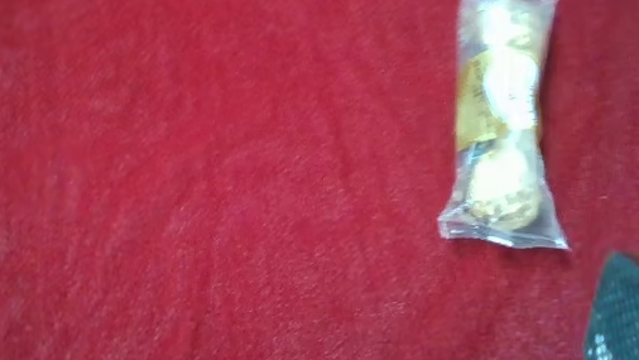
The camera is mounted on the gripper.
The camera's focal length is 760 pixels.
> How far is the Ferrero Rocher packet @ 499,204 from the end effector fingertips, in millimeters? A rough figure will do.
233
